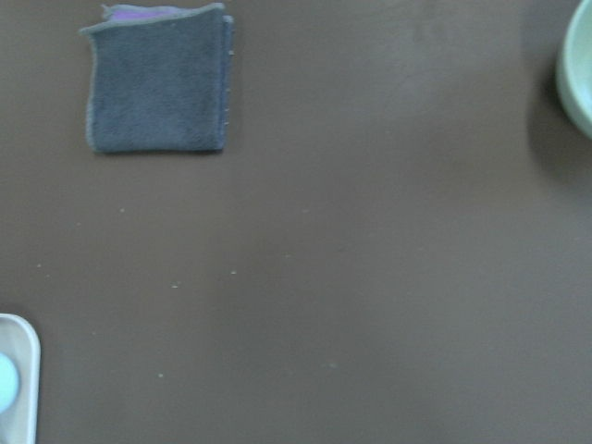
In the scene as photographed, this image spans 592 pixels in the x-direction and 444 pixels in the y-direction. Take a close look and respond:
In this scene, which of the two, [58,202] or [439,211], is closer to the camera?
[439,211]

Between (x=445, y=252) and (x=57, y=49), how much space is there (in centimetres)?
39.7

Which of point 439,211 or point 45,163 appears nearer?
point 439,211

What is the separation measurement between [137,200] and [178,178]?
4.3 cm

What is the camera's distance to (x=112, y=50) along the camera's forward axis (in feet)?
1.263

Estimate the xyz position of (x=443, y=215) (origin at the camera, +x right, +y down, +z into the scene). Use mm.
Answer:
(116, -4, 338)

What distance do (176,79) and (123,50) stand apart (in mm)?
60

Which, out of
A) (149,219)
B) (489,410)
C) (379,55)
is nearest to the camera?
(489,410)

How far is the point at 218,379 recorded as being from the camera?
0.361 m

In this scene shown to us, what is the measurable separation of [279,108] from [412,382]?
24.8 cm

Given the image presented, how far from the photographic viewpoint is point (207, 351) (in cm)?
36.4

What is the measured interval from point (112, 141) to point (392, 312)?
0.918 feet

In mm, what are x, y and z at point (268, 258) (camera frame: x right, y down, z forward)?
(-24, 32, 360)

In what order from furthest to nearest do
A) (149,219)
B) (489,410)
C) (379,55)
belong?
(149,219) → (379,55) → (489,410)

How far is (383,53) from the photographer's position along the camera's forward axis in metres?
0.353

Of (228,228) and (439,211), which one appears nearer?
(439,211)

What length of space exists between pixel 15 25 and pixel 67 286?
25.9cm

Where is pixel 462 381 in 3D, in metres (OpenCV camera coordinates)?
(0.127, 0.124, 0.329)

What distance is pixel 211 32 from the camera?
0.368 metres

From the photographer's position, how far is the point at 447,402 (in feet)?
1.084

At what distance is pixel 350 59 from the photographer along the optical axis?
35.7 centimetres

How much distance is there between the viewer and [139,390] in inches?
14.66

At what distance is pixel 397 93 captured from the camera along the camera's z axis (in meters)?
0.349
